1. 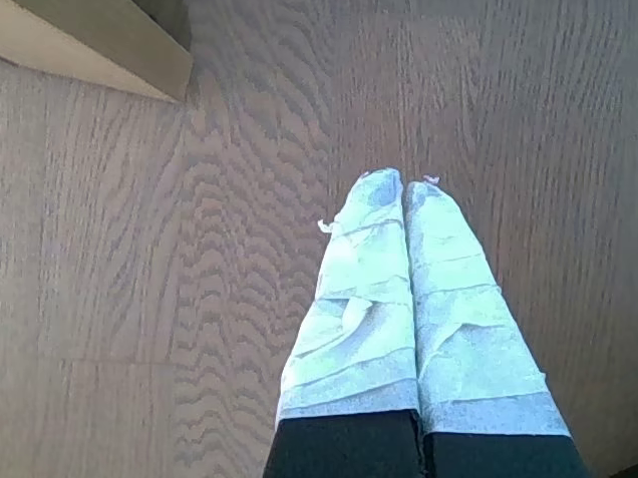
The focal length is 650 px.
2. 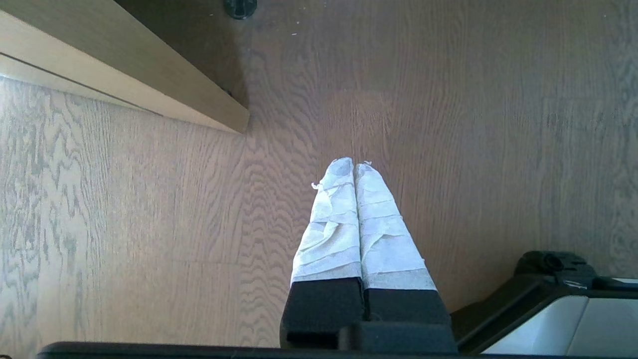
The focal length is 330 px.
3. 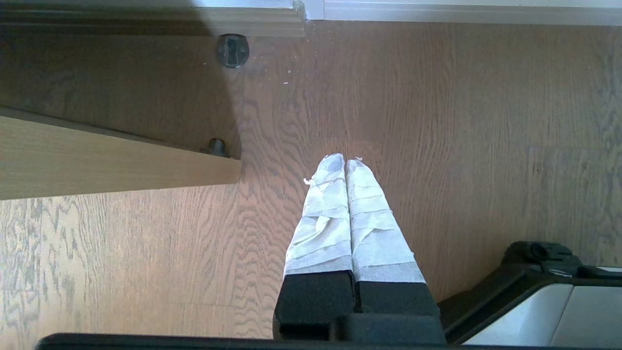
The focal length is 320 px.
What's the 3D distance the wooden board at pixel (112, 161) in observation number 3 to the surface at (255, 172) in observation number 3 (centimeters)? My estimate is 35.8 cm.
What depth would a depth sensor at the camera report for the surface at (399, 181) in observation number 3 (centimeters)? Around 59.4 cm.
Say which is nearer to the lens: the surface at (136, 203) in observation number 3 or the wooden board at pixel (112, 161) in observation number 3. The nearer one is the wooden board at pixel (112, 161) in observation number 3.
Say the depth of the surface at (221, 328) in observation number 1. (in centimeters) Close to 59.6 cm.
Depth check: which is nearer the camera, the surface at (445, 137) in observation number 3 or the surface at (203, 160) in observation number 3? Looks like the surface at (203, 160) in observation number 3.
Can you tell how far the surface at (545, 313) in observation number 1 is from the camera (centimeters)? Maybe 58.6 cm.
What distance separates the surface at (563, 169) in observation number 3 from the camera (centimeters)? About 58.3 cm from the camera.
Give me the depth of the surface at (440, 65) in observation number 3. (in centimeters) Approximately 59.0 cm.
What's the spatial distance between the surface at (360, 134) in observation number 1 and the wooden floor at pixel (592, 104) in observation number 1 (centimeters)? My estimate is 21.2 cm.
